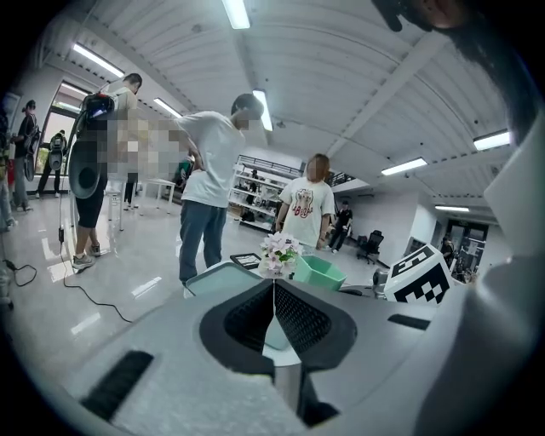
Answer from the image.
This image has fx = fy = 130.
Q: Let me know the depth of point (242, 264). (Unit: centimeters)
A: 53.8 cm
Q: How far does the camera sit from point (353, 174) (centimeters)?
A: 391.2 cm
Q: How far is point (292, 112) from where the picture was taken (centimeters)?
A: 223.4 cm
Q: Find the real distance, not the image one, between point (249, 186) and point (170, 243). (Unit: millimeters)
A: 2777 mm
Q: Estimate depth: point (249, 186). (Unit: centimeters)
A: 387.6 cm
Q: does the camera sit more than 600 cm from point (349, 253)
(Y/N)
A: N
